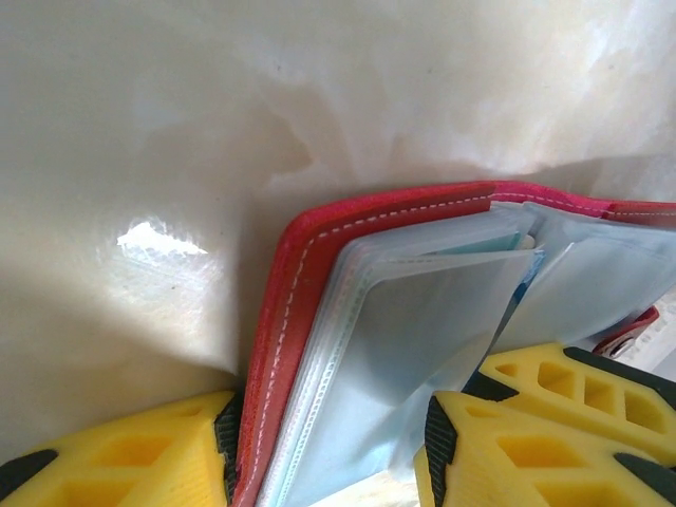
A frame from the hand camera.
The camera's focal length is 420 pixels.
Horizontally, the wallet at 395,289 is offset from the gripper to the right.
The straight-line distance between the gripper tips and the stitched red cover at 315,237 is 5 centimetres.
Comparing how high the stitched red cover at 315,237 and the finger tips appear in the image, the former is higher.
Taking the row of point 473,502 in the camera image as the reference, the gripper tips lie above it.
